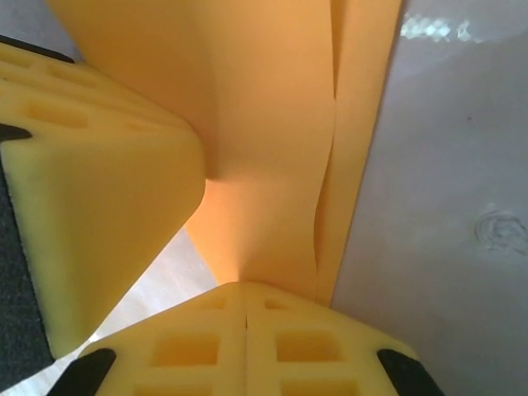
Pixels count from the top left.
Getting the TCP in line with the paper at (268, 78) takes 0.3 cm right and 5.1 cm up.
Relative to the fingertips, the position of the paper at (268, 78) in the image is higher.
